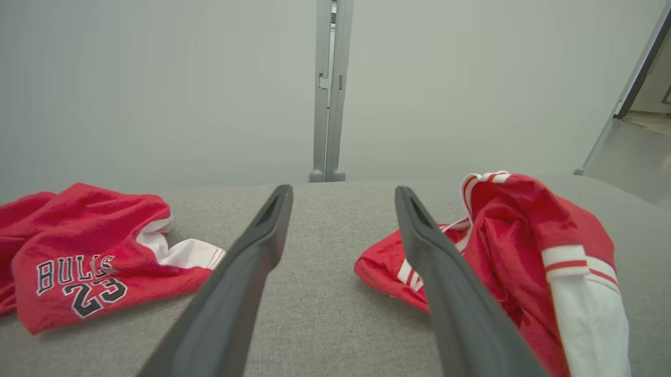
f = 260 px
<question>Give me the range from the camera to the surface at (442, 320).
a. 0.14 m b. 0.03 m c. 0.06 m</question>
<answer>c.</answer>
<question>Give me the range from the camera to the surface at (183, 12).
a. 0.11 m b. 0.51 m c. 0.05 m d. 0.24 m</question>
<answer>b.</answer>
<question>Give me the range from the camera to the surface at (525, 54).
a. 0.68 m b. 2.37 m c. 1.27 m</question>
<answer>a.</answer>
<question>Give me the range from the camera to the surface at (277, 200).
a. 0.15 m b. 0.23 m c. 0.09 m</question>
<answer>c.</answer>
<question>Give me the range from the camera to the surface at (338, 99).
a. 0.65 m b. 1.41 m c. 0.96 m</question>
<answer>a.</answer>
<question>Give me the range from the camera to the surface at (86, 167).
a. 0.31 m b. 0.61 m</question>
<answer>b.</answer>
